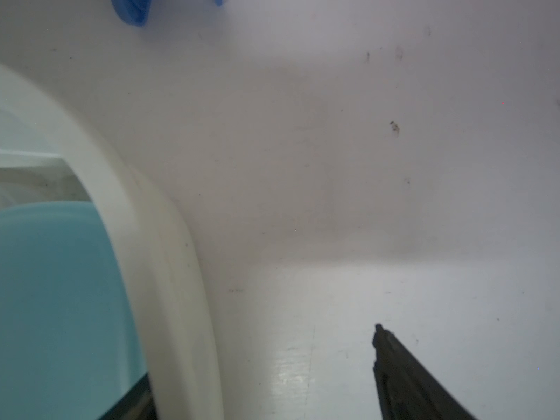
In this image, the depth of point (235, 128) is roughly 5.1in.
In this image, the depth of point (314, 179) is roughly 5.1in.
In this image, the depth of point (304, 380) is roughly 5.4in.
